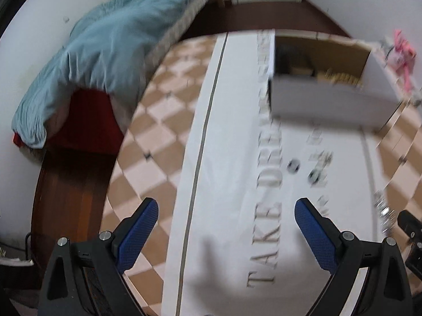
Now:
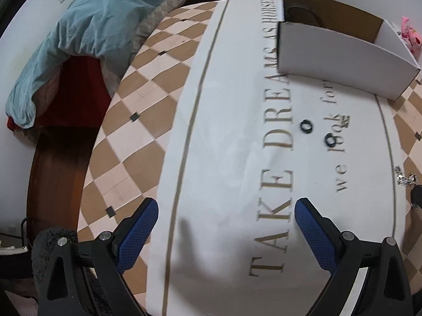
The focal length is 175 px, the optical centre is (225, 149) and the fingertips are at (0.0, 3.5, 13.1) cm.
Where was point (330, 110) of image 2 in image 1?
[316, 148]
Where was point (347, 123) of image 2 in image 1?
[330, 159]
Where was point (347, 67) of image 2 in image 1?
[332, 108]
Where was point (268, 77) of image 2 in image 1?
[262, 120]
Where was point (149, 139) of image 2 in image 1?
[163, 177]
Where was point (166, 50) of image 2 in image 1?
[172, 90]
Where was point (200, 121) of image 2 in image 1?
[205, 164]
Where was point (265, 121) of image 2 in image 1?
[259, 162]
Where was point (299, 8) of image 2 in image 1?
[289, 53]
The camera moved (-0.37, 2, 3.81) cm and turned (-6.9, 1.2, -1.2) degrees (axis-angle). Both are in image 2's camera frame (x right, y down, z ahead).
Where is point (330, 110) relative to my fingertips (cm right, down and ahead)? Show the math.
Match in image 1: (316, 148)
Lens distortion: too large to triangulate
Depth by eye ≈ 15.8 cm
Right of the camera ≈ 11.2 cm
Down from the camera ≈ -4.2 cm
Offset = (right, down, depth) - fingertips = (11.2, -4.2, 15.8) - (0.0, 3.5, 13.1) = (11.2, -7.7, 2.7) cm
Would the fingertips close on that exact spot? no
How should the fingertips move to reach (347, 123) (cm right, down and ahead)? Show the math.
Match in image 1: (330, 159)
Lens distortion: too large to triangulate
Depth by eye ≈ 14.9 cm
Right of the camera ≈ 12.8 cm
Down from the camera ≈ -2.8 cm
Offset = (right, down, depth) - fingertips = (12.8, -2.8, 14.9) - (0.0, 3.5, 13.1) = (12.8, -6.3, 1.8) cm
Would the fingertips close on that exact spot? no
